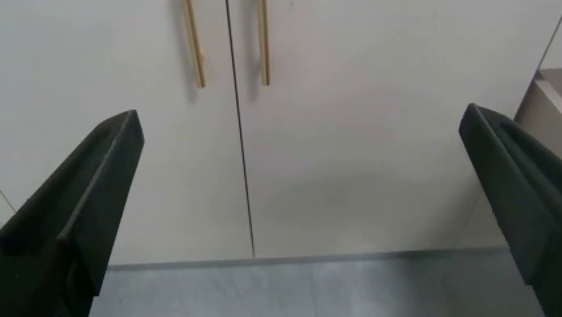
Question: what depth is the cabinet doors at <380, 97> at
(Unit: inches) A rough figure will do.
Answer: 23 in

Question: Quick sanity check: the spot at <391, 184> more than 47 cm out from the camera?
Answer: yes

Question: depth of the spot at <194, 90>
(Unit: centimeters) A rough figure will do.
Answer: 56 cm

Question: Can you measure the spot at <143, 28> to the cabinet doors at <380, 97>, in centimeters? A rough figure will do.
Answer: 32 cm

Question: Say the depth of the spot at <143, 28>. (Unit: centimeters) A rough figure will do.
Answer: 49 cm

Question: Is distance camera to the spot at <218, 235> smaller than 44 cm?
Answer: no

